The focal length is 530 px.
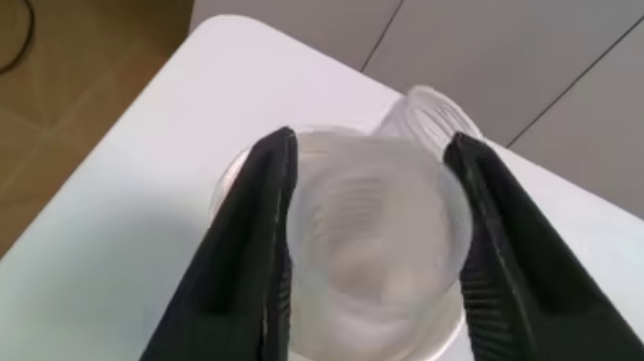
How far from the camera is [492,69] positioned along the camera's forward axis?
43.68 inches

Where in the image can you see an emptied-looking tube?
(377,243)

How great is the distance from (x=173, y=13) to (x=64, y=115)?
0.403m

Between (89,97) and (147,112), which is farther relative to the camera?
(89,97)

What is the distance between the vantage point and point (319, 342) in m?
0.128

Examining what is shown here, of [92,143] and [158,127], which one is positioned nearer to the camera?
[158,127]

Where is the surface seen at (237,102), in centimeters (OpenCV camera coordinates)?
(-4.4, -4.0, 27.3)

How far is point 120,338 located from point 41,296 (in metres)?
0.033

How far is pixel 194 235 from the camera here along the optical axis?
0.228 meters

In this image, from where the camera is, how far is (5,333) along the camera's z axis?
0.186 m

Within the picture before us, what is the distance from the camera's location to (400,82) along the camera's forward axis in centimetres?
120.3

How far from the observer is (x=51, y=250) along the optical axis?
20.5 cm

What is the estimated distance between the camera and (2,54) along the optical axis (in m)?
1.101

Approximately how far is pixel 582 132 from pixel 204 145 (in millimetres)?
1041

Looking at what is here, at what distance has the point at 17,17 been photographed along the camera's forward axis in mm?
1163

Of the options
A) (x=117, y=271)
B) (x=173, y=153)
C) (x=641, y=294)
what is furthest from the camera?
(x=641, y=294)

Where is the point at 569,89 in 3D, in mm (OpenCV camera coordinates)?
(518, -191, 1108)

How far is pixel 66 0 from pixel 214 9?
1.418 ft
